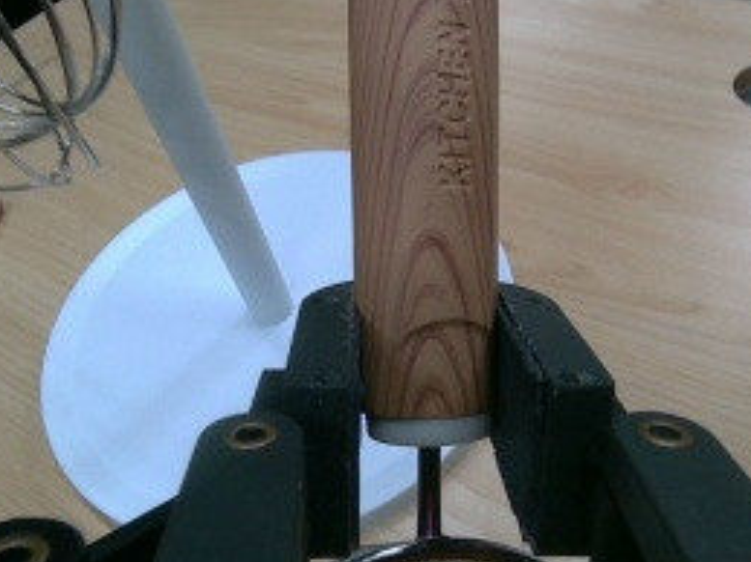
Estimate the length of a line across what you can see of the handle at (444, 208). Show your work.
Real size: about 2.1 cm
Edge pixels: (355, 208), (497, 208)
Size in pixels = 497 - 355 = 142 px
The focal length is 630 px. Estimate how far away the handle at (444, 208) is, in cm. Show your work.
Distance = focal length * real size / size in pixels = 630 * 2.1 / 142 = 9.3 cm
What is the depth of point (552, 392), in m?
0.08
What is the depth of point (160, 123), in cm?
19.3
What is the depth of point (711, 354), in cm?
24.4
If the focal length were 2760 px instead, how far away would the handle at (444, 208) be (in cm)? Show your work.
Distance = focal length * real size / size in pixels = 2760 * 2.1 / 142 = 40.8 cm
